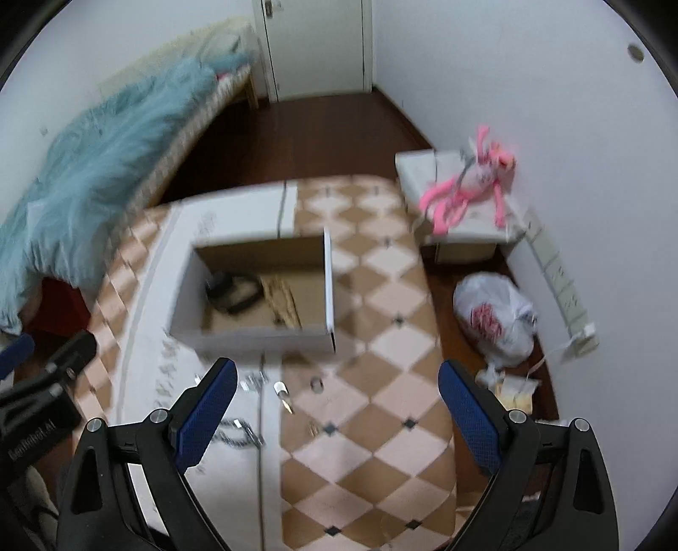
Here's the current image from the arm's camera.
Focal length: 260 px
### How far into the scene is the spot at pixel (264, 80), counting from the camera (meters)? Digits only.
1.68

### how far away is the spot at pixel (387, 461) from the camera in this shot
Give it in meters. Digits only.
0.22

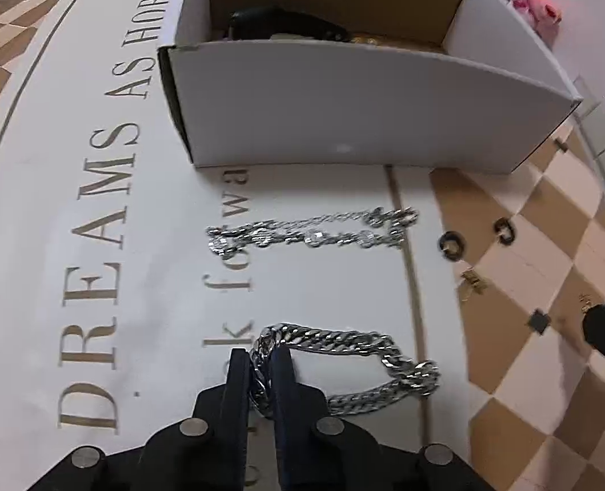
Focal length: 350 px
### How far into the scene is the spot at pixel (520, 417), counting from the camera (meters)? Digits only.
0.13

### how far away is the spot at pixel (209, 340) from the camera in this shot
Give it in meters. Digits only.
0.13

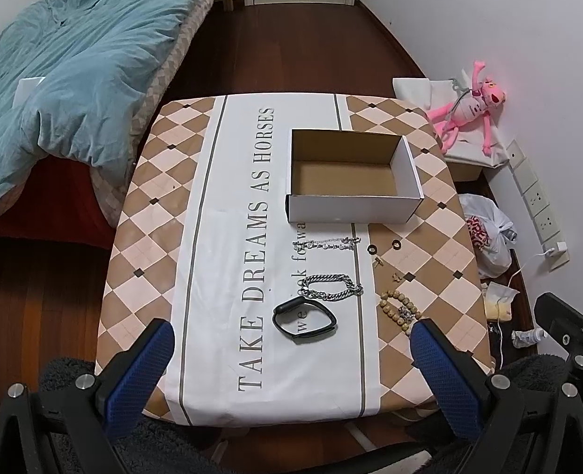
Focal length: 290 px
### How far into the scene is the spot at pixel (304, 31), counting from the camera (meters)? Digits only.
1.56

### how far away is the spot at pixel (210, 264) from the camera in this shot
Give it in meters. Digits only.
0.38

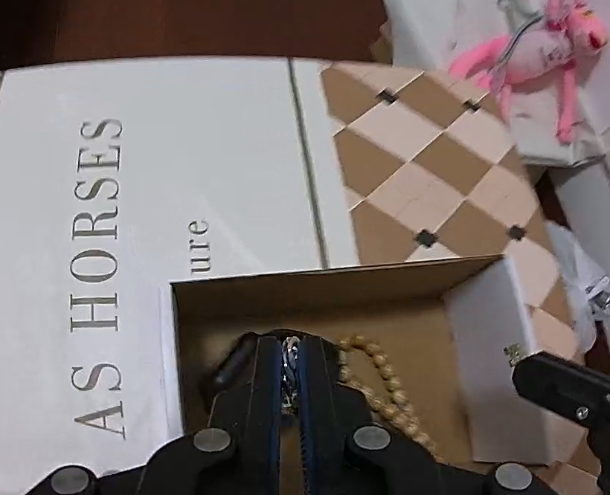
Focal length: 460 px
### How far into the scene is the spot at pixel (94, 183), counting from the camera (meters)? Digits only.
0.26

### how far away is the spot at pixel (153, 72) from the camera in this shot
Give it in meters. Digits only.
0.30

